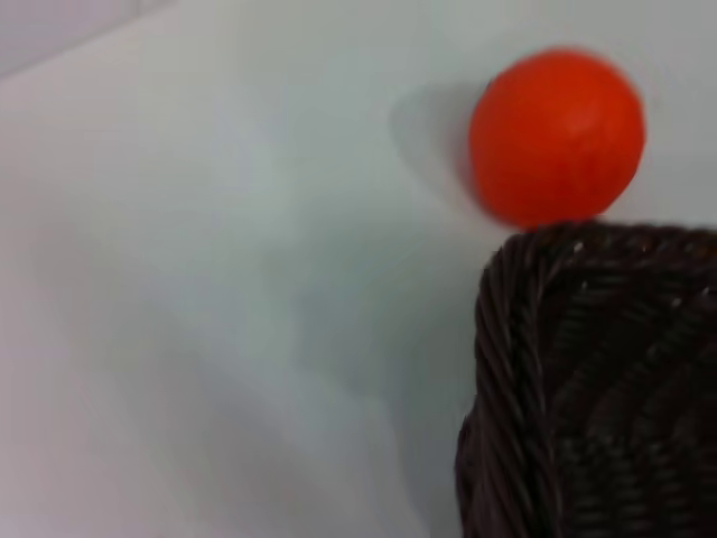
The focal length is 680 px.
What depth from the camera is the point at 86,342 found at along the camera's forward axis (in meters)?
0.29

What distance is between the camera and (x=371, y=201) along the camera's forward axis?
0.35 meters

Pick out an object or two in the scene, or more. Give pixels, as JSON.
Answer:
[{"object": "orange", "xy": [557, 133]}]

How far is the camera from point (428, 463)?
284mm

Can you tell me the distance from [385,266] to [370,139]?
0.08 meters

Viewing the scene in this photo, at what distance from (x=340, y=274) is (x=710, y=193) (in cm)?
19.6

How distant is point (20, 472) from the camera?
26.6 cm

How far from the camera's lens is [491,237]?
339 mm

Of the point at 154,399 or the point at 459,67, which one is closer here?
the point at 154,399

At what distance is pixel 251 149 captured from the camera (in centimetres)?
35.3

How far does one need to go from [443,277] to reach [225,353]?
108 millimetres

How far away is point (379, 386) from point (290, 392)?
3.9 centimetres

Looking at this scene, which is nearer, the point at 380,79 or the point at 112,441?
the point at 112,441

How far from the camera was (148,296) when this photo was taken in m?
0.31

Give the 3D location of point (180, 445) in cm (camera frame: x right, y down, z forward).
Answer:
(-6.9, 7.1, 27.9)

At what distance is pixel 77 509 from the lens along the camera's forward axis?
0.26m

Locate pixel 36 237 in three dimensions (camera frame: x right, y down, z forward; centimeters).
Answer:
(-14.4, -1.6, 31.5)
